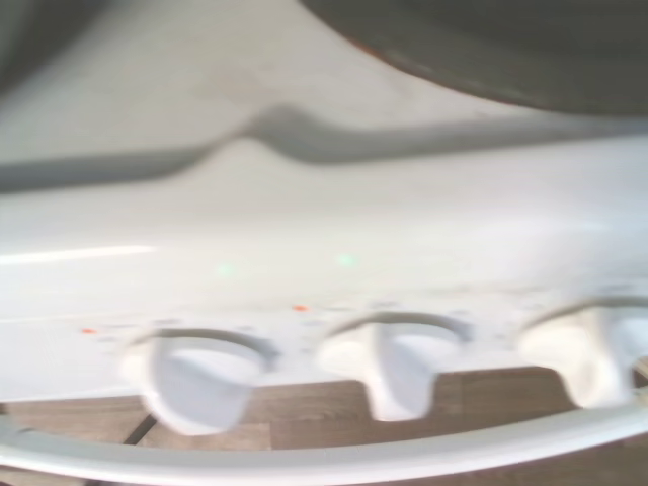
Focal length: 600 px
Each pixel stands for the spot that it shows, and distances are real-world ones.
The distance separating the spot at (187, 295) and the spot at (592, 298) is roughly 0.122 m.
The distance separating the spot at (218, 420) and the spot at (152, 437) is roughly 0.953 m.
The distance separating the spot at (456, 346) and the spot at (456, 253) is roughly 0.051 m.
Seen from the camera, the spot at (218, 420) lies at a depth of 0.214 m.
